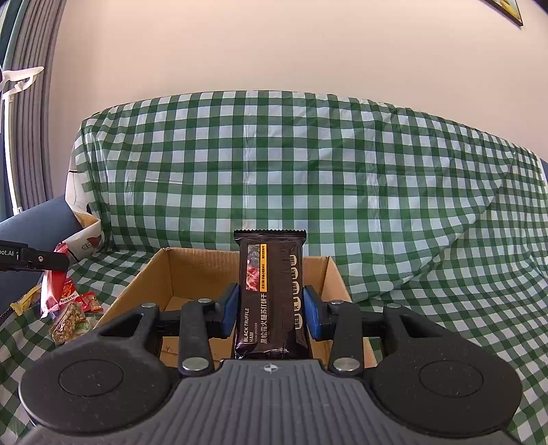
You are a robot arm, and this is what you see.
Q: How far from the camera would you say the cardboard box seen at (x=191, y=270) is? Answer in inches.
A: Roughly 16.3 in.
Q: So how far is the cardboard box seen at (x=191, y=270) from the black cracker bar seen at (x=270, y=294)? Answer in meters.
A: Best guess: 0.307 m.
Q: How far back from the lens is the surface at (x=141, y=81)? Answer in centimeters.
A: 68.8 cm, roughly.
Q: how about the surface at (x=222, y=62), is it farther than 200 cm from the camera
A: No
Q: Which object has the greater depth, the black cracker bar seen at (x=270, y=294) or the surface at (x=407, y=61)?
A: The surface at (x=407, y=61) is further away.
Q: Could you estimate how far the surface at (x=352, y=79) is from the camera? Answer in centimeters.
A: 67.3 cm from the camera.
